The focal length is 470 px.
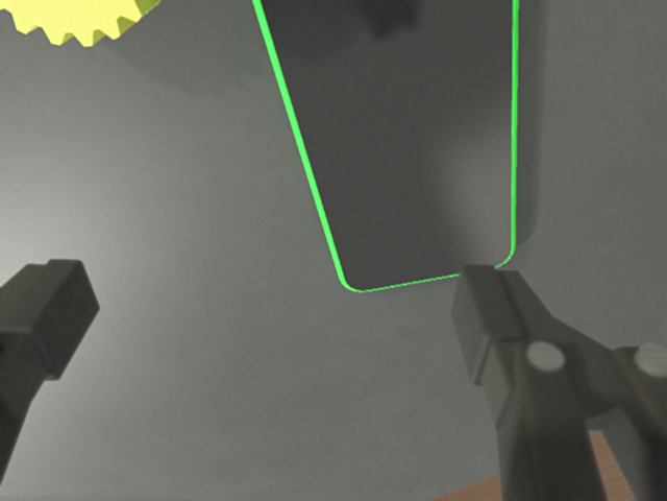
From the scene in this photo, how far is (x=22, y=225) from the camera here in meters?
0.19

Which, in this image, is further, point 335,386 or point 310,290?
point 335,386

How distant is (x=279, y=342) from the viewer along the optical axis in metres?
0.24

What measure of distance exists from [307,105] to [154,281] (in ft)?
0.37

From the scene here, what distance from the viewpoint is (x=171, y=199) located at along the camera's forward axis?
0.19 m

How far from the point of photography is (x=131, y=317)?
0.753 feet

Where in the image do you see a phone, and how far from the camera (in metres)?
[403,129], 0.161 metres

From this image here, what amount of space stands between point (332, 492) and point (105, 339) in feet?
0.70

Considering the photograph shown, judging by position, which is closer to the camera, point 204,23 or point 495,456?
point 204,23

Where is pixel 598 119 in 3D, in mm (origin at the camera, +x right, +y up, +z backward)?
(95, 47, -168)

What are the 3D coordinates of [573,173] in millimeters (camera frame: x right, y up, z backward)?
(93, 30, -182)

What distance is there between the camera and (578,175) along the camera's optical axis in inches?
7.20

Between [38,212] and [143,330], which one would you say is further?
[143,330]

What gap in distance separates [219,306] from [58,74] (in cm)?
11.6

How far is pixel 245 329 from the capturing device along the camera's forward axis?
9.30 inches

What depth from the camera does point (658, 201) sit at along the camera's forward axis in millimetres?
191

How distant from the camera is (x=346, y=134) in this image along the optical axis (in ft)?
0.53

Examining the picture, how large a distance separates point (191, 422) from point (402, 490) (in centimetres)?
17.2
